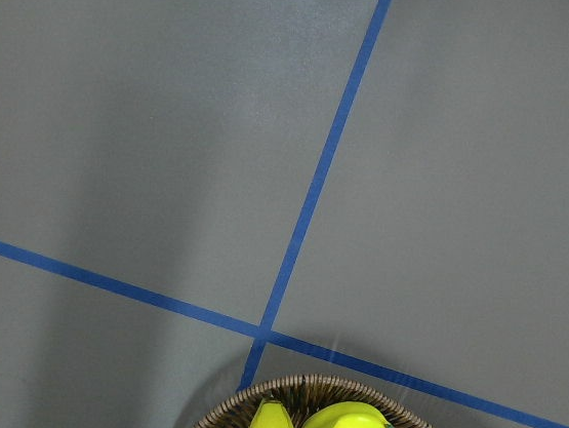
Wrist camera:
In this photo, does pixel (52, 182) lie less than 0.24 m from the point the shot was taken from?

no

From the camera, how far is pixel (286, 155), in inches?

approximately 15.2 in

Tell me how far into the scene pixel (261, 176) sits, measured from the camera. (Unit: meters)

approximately 0.385 m

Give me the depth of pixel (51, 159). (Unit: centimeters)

approximately 37.0 cm

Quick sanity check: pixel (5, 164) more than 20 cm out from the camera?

yes

